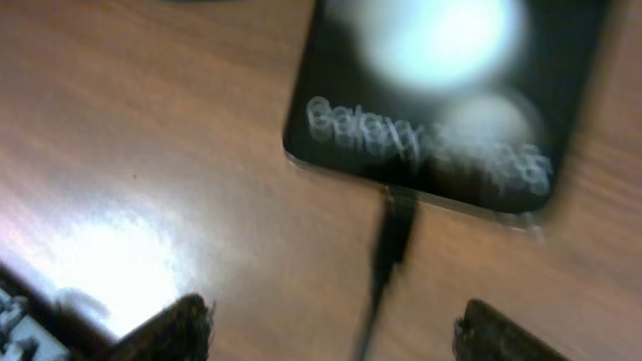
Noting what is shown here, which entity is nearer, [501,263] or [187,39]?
[501,263]

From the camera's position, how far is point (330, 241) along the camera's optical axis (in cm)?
32.6

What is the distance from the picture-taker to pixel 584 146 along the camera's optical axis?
0.908 feet

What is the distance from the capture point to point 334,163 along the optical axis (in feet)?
0.337

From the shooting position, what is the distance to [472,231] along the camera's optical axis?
29.1 cm

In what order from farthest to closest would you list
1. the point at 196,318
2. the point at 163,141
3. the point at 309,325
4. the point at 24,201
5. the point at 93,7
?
the point at 93,7 → the point at 24,201 → the point at 163,141 → the point at 309,325 → the point at 196,318

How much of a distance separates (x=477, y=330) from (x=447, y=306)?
0.730 feet

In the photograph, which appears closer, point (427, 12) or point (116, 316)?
point (427, 12)

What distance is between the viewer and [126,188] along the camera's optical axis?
0.408 metres

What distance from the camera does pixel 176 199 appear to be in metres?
0.385

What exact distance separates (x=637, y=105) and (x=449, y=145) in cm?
27.6

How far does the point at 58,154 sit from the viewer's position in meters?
0.450

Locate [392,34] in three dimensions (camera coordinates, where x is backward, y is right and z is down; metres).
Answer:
(-0.098, 0.019, -0.039)

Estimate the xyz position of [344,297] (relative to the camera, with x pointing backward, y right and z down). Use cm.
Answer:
(-31.2, 2.0, 9.8)

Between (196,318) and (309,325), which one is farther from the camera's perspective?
(309,325)

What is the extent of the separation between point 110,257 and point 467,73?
0.410 metres

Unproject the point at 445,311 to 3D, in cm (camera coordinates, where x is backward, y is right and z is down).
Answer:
(-28.6, 9.7, 10.1)

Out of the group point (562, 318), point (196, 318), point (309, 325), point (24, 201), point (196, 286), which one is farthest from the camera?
point (24, 201)

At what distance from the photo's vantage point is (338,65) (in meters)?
0.101

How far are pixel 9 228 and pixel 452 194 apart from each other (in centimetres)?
53.4

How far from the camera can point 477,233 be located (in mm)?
290

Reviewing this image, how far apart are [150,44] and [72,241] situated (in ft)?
0.776
